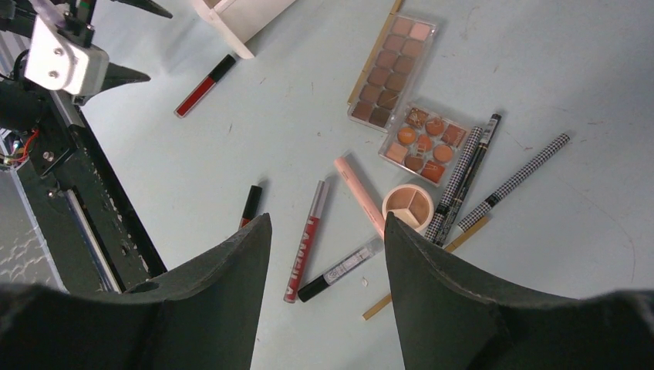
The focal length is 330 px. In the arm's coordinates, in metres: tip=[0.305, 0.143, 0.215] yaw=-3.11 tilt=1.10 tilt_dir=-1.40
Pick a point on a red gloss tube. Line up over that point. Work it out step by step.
Red gloss tube: at (323, 188)
Where the gripper would land: (378, 237)
Gap right in the picture ≈ -0.056 m
Gap up in the picture ≈ 0.053 m
Picture right, in the arm's axes = (cos(yaw), sin(yaw)) = (cos(-3.11), sin(-3.11)) = (-1.000, -0.032)
Picture up, in the arm's axes = (-sin(yaw), cos(yaw)) = (0.032, -1.000)
Move = gap right × picture right + gap up × picture up = -0.056 × (-1.000, -0.032) + 0.053 × (0.032, -1.000) = (0.058, -0.051) m
New position = tip + move = (0.305, 0.143) + (0.058, -0.051) = (0.363, 0.092) m
Distance to move = √(0.058² + (-0.051)²) = 0.077 m
Lined up before the move (within 0.02 m)? 0.077 ≥ 0.02, so no
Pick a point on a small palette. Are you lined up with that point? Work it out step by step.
Small palette: at (426, 139)
Where the gripper would land: (378, 237)
Gap right in the picture ≈ 0.053 m
Gap up in the picture ≈ 0.098 m
Picture right, in the arm's axes = (cos(yaw), sin(yaw)) = (cos(-3.11), sin(-3.11)) = (-1.000, -0.032)
Picture up, in the arm's axes = (-sin(yaw), cos(yaw)) = (0.032, -1.000)
Move = gap right × picture right + gap up × picture up = 0.053 × (-1.000, -0.032) + 0.098 × (0.032, -1.000) = (-0.050, -0.100) m
New position = tip + move = (0.305, 0.143) + (-0.050, -0.100) = (0.255, 0.043) m
Distance to move = √((-0.050)² + (-0.100)²) = 0.112 m
Lined up (within 0.02 m)? 0.112 ≥ 0.02, so no
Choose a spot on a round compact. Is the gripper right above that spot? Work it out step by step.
Round compact: at (407, 200)
Where the gripper would land: (378, 237)
Gap right in the picture ≈ 0.032 m
Gap up in the picture ≈ 0.035 m
Picture right, in the arm's axes = (cos(yaw), sin(yaw)) = (cos(-3.11), sin(-3.11)) = (-1.000, -0.032)
Picture up, in the arm's axes = (-sin(yaw), cos(yaw)) = (0.032, -1.000)
Move = gap right × picture right + gap up × picture up = 0.032 × (-1.000, -0.032) + 0.035 × (0.032, -1.000) = (-0.031, -0.036) m
New position = tip + move = (0.305, 0.143) + (-0.031, -0.036) = (0.274, 0.107) m
Distance to move = √((-0.031)² + (-0.036)²) = 0.048 m
Lined up (within 0.02 m)? 0.048 ≥ 0.02, so no
